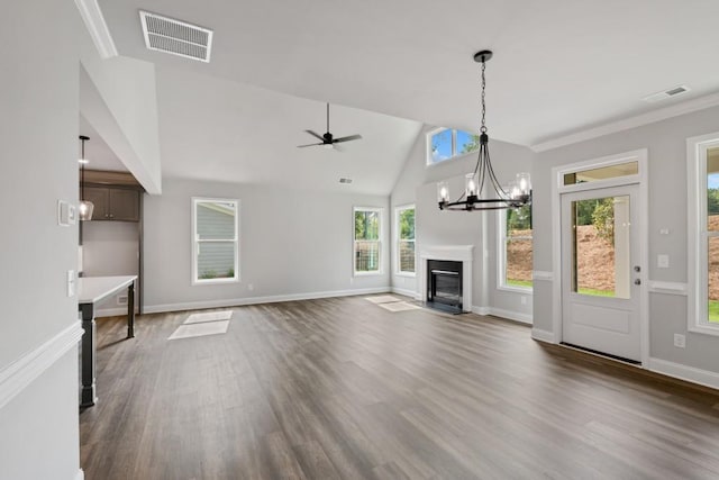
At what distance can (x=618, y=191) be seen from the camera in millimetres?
3830

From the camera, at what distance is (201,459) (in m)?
2.10

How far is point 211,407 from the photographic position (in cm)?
277

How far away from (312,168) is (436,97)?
4.68 meters

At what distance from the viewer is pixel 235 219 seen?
739 cm

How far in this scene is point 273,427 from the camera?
245cm

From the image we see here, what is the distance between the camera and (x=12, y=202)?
1.17m

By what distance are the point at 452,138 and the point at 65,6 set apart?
21.3 ft

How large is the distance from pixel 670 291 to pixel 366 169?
19.5 ft

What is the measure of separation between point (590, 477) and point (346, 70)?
315 centimetres

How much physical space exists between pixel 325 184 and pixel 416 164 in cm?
225

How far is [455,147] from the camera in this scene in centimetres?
696

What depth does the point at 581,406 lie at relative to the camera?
274 centimetres

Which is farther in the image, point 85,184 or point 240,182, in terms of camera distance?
point 240,182

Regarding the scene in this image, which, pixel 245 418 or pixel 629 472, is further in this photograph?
pixel 245 418

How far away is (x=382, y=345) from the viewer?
4.39 m

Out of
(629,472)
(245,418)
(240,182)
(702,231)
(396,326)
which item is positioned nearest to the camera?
(629,472)

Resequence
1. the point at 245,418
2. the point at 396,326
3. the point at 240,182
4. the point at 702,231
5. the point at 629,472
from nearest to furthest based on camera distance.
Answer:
the point at 629,472
the point at 245,418
the point at 702,231
the point at 396,326
the point at 240,182

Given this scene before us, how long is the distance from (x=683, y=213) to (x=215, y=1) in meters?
4.37

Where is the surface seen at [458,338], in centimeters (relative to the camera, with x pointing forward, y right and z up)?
(466, 138, -137)

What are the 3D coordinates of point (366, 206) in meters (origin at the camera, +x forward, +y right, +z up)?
(8.88, 0.19, 0.89)

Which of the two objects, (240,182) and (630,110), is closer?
(630,110)

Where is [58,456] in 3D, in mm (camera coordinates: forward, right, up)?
(1555, -1393, -1005)
